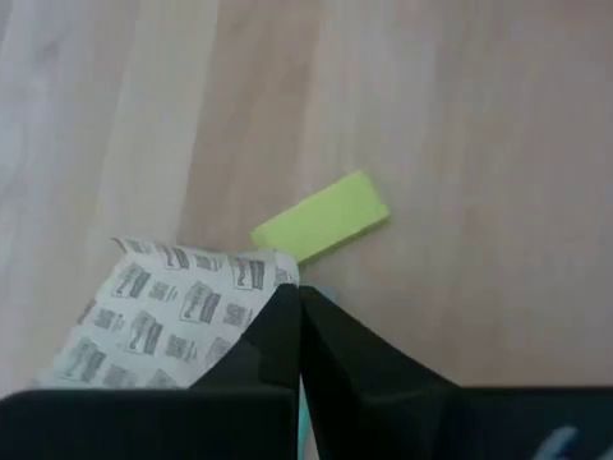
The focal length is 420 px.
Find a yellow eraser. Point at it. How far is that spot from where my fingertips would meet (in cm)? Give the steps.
Where the fingertips would meet: pixel (299, 306), depth ≈ 11.0 cm
Yellow eraser: pixel (327, 219), depth ≈ 14.3 cm
Forward = object depth - fingertip depth = 14.3 - 11.0 = 3.3 cm
Right of the fingertips ≈ 1.3 cm
Down from the fingertips ≈ -2.4 cm
Total distance = sqrt(forward^2 + right^2 + down^2) = sqrt(3.3^2 + 1.3^2 + (-2.4)^2) = 4.3 cm
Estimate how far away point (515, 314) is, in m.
0.124
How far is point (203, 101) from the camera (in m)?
0.177
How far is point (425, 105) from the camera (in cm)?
14.4
